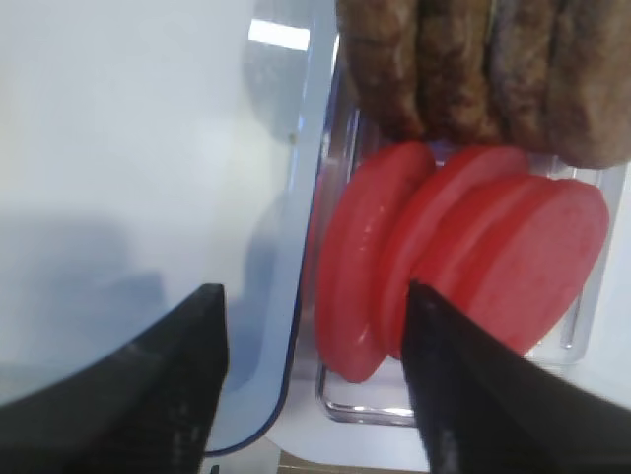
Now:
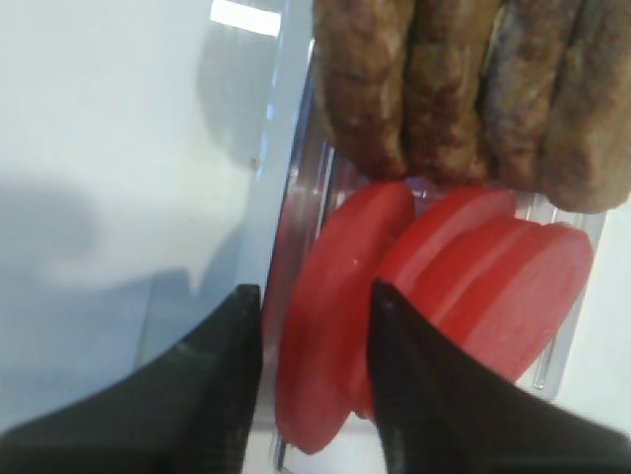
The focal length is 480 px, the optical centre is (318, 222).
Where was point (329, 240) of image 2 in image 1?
[357, 189]
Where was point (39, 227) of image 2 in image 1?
[116, 198]
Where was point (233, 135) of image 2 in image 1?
[274, 116]
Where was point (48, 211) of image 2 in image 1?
[123, 185]
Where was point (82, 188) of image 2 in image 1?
[150, 164]
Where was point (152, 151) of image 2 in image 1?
[206, 132]
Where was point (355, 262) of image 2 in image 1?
[380, 206]
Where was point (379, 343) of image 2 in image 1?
on the gripper
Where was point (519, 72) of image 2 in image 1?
[517, 36]
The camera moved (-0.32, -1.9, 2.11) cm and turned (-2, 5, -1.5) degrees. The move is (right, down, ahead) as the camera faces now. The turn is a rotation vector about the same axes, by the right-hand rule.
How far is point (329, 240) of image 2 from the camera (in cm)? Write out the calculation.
Same point in image 1: (357, 189)
Lens distortion: small
Without the rotation = (357, 189) rotated by (2, -5, 1.5) degrees = (316, 173)
Disparity in y = 173 - 240 = -67 px
Pixels from centre = 173 - 222 = -49 px
Depth = (focal length × move down - pixels from centre × move ahead) / disparity = (480 × (-1.9) - (-49) × 2.11) / (-67) = (-912 - (-103.39)) / (-67) = -808.61 / (-67) = 12.1 cm
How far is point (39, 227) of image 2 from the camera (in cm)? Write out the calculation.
Same point in image 1: (116, 198)
Lens distortion: small
Without the rotation = (116, 198) rotated by (2, -5, 1.5) degrees = (65, 174)
Disparity in y = 174 - 227 = -53 px
Pixels from centre = 174 - 222 = -48 px
Depth = (focal length × move down - pixels from centre × move ahead) / disparity = (480 × (-1.9) - (-48) × 2.11) / (-53) = (-912 - (-101.28)) / (-53) = -810.72 / (-53) = 15.3 cm
